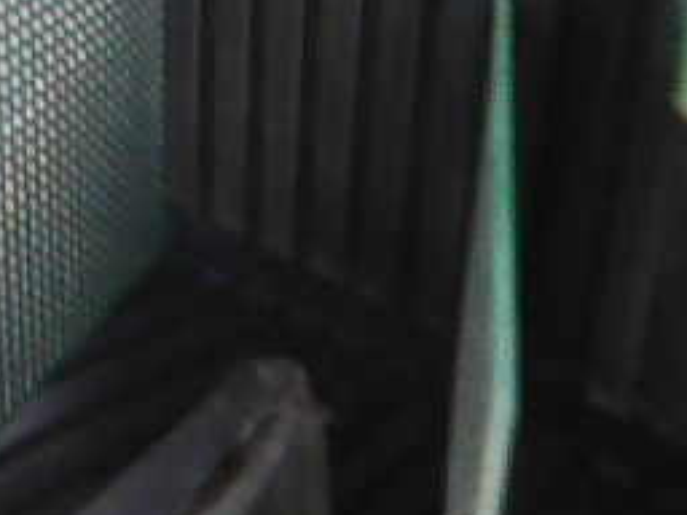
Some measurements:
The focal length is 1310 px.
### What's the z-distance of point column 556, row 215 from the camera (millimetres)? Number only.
162

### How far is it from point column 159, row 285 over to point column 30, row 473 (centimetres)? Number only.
3.6

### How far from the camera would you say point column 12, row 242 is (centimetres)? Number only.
16.2

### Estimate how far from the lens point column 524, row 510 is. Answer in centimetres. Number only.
16.8

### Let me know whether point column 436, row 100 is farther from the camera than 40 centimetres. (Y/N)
N

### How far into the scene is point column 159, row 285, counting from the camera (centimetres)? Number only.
19.6

